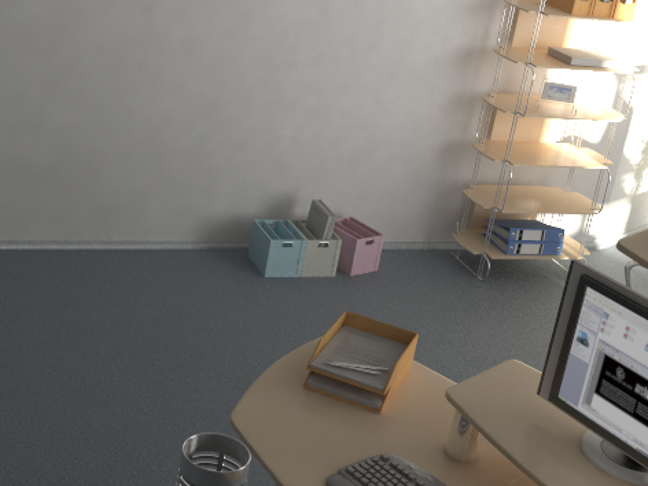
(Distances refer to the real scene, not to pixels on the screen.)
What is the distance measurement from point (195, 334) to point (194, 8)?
58.5 inches

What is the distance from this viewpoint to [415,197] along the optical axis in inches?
251

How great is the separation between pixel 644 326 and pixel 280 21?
3181 millimetres

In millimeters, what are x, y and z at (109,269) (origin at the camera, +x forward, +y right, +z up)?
(5571, -989, -124)

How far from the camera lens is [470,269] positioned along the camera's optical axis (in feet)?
20.8

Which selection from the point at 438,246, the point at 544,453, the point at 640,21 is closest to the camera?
the point at 544,453

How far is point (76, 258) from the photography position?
5616 mm

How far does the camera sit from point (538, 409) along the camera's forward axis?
3.20m

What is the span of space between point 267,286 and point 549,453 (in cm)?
284

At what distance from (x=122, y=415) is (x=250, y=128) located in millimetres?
1845

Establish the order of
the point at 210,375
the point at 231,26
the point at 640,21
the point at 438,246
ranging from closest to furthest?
the point at 210,375 → the point at 231,26 → the point at 640,21 → the point at 438,246

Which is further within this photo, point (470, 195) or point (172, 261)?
point (470, 195)

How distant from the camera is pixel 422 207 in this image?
6411 millimetres

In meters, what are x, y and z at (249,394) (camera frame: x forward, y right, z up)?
(3.31, -0.20, -0.41)

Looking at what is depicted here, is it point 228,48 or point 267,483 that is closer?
point 267,483

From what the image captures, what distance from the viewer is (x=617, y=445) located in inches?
117

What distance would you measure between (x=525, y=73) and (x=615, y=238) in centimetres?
161

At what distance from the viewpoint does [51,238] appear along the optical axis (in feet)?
18.6

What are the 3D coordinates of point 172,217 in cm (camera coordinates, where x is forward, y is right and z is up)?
(587, -74, 12)

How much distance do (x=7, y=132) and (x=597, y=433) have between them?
10.7 ft

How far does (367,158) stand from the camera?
6157mm

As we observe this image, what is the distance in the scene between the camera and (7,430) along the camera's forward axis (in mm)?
4239

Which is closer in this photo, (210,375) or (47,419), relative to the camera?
(47,419)
